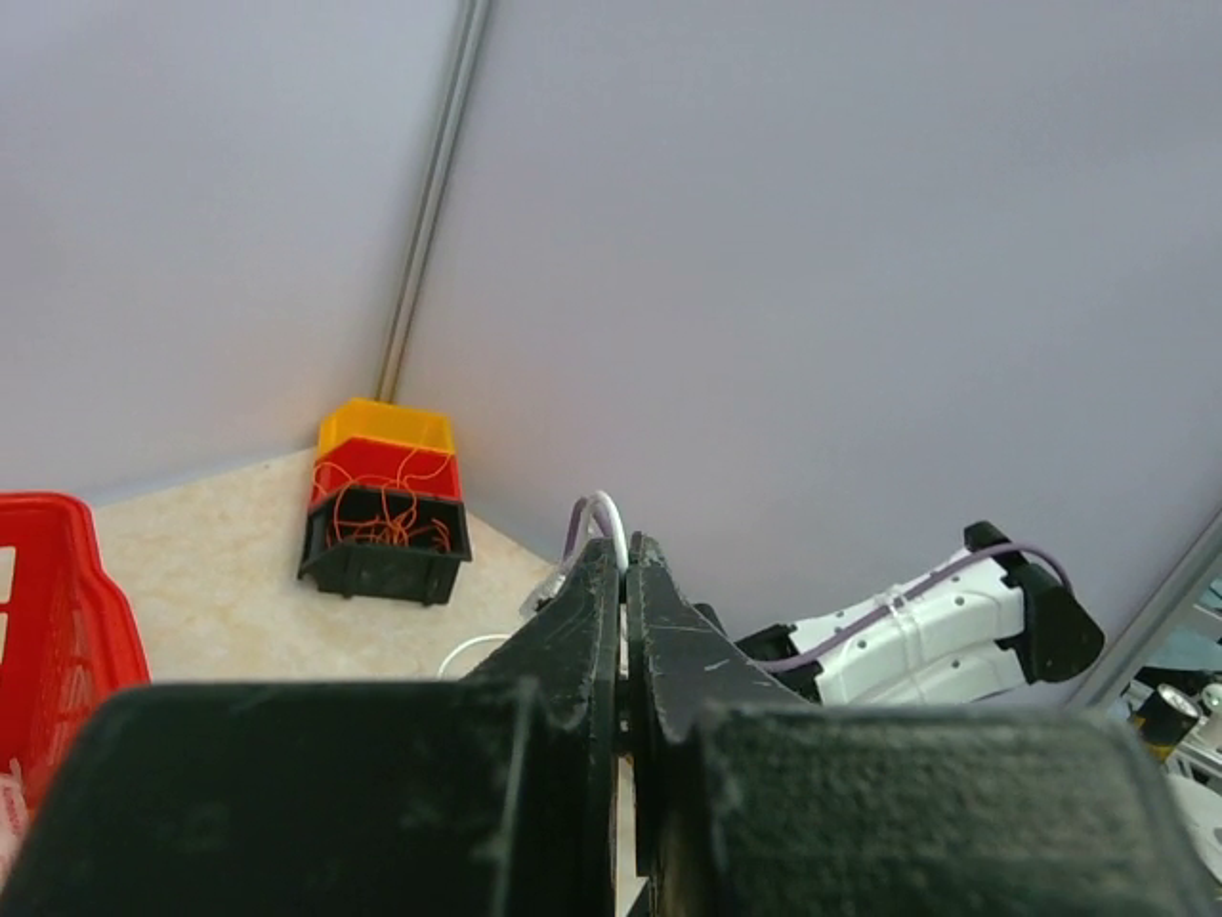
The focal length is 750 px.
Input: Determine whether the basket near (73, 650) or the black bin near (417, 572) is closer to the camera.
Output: The basket
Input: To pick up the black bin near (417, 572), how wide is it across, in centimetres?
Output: 12.8 centimetres
